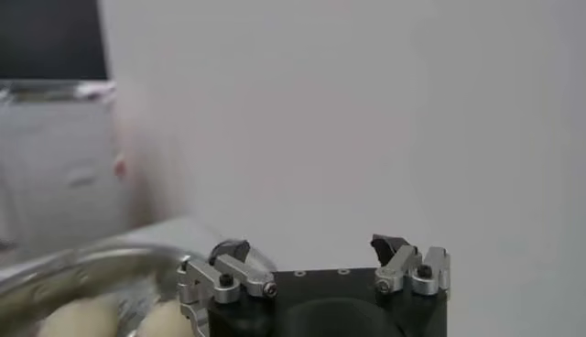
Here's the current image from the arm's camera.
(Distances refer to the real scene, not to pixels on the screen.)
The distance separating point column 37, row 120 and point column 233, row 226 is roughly 0.859 metres.
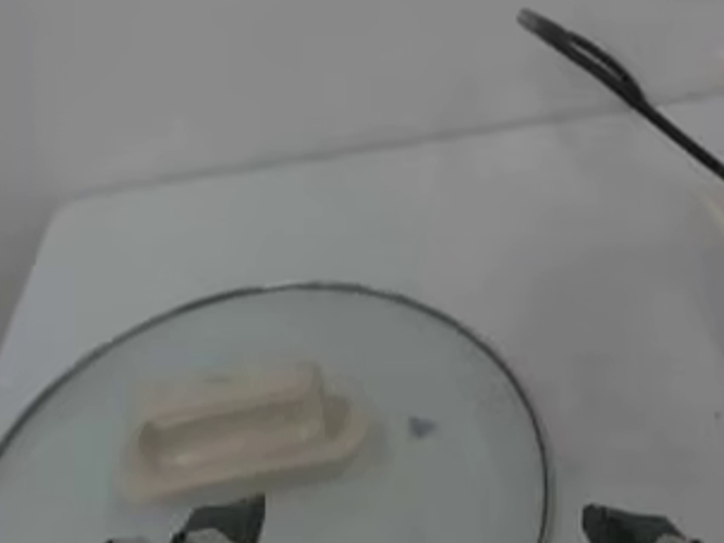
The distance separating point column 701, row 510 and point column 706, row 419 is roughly 0.052 metres.
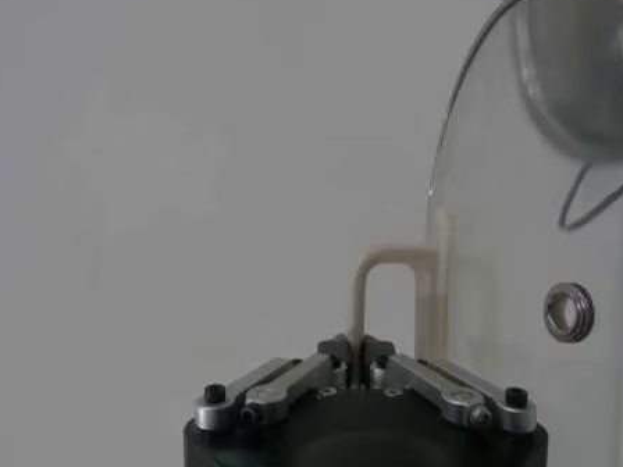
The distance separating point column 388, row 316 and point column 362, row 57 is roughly 0.289 metres.
